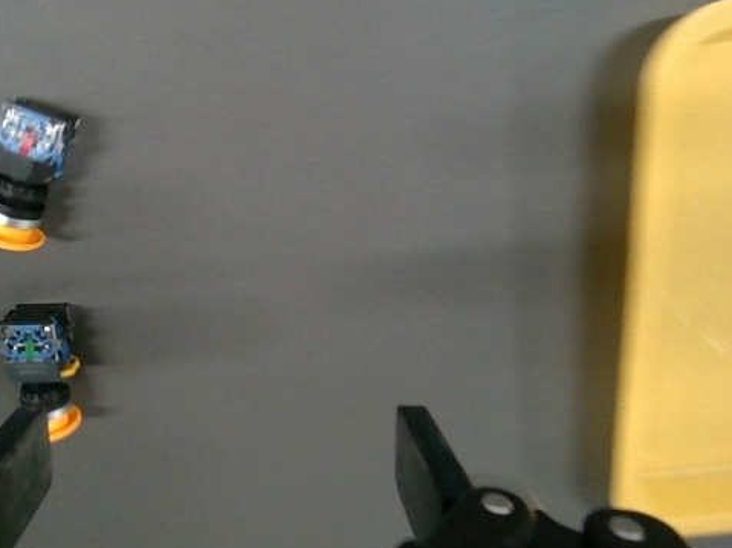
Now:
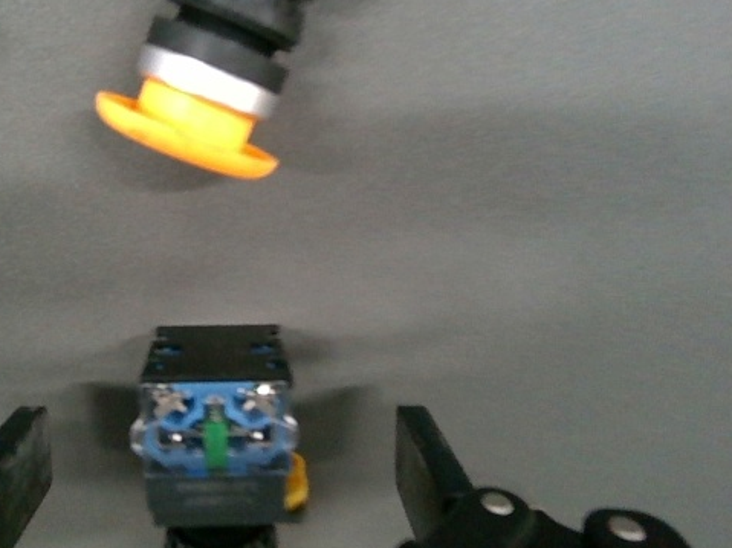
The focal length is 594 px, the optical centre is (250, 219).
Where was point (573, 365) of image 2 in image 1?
[201, 321]
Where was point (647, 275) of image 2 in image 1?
[225, 281]
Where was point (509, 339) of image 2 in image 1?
[169, 309]
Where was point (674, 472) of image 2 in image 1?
[260, 370]
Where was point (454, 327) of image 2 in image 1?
[144, 304]
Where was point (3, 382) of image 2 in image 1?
out of view
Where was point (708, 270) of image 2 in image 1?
[252, 279]
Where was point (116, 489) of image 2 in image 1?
[7, 376]
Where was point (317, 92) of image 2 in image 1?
[69, 209]
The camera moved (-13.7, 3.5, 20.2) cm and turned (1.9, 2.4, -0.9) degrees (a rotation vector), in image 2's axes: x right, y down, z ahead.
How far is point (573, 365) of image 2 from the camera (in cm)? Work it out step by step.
Match in image 1: (201, 321)
Lens distortion: small
Corrected for the turn = (201, 321) rotated by (-1.9, -2.4, 0.9) degrees = (174, 341)
Disparity in x = 174 − 573 = -399 px
Pixels from centre = 174 − 250 = -76 px
Depth = (focal length × move right − pixels from centre × move ahead) ÷ disparity = (594 × (-13.7) − (-76) × 20.2) ÷ (-399) = (-8137.8 − (-1535.2)) ÷ (-399) = -6602.6 ÷ (-399) = 16.5 cm
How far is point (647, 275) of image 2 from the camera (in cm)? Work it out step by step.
Match in image 1: (225, 281)
Lens distortion: small
Corrected for the turn = (225, 281) rotated by (-1.9, -2.4, 0.9) degrees = (199, 301)
Disparity in x = 199 − 647 = -448 px
Pixels from centre = 199 − 250 = -51 px
Depth = (focal length × move right − pixels from centre × move ahead) ÷ disparity = (594 × (-13.7) − (-51) × 20.2) ÷ (-448) = (-8137.8 − (-1030.2)) ÷ (-448) = -7107.6 ÷ (-448) = 15.9 cm
